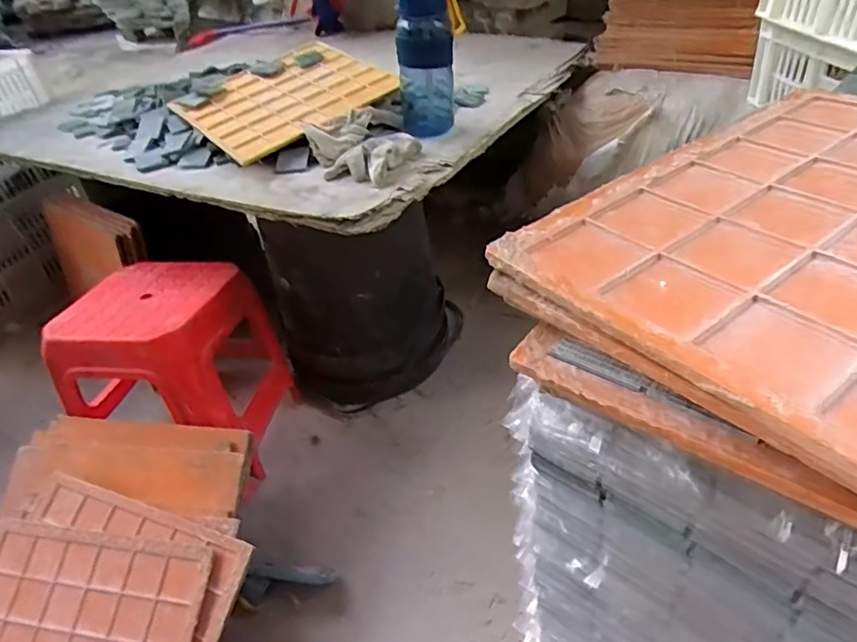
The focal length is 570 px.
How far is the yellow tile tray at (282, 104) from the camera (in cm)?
92.1
